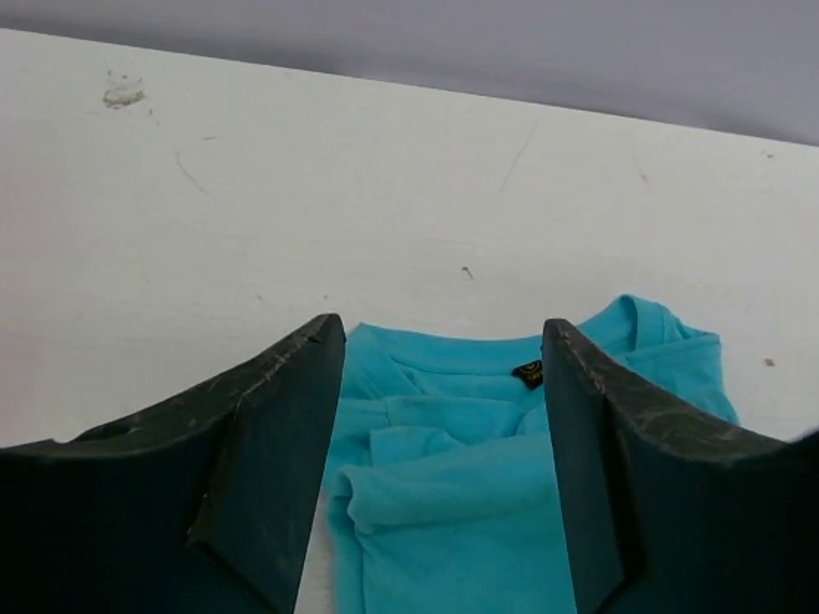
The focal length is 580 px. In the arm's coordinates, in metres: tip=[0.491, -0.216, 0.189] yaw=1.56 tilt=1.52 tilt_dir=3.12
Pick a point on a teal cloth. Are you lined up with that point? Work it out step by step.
Teal cloth: at (444, 506)
Spot straight below the gripper: (385, 475)
Gap right in the picture: about 0.028 m
Gap up in the picture: about -0.010 m
Picture right, in the arm's axes = (cos(yaw), sin(yaw)) = (cos(1.56), sin(1.56)) = (0.011, 1.000)
Picture up, in the arm's axes = (-sin(yaw), cos(yaw)) = (-1.000, 0.011)
Move = gap right * picture right + gap up * picture up = 0.028 * (0.011, 1.000) + (-0.010) * (-1.000, 0.011) = (0.010, 0.028) m
Target = tip + move = (0.491, -0.216) + (0.010, 0.028) = (0.501, -0.188) m
Length of the move = sqrt(0.010^2 + 0.028^2) = 0.030 m
Lined up (within 0.02 m)? 0.030 >= 0.02, so no
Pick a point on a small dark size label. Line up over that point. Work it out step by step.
Small dark size label: at (529, 378)
Spot straight below the gripper: (385, 475)
Gap right in the picture: about 0.078 m
Gap up in the picture: about 0.067 m
Picture right, in the arm's axes = (cos(yaw), sin(yaw)) = (cos(1.56), sin(1.56)) = (0.011, 1.000)
Picture up, in the arm's axes = (-sin(yaw), cos(yaw)) = (-1.000, 0.011)
Move = gap right * picture right + gap up * picture up = 0.078 * (0.011, 1.000) + 0.067 * (-1.000, 0.011) = (-0.066, 0.079) m
Target = tip + move = (0.491, -0.216) + (-0.066, 0.079) = (0.425, -0.137) m
Length of the move = sqrt((-0.066)^2 + 0.079^2) = 0.103 m
Lined up before the move (within 0.02 m)? 0.103 >= 0.02, so no
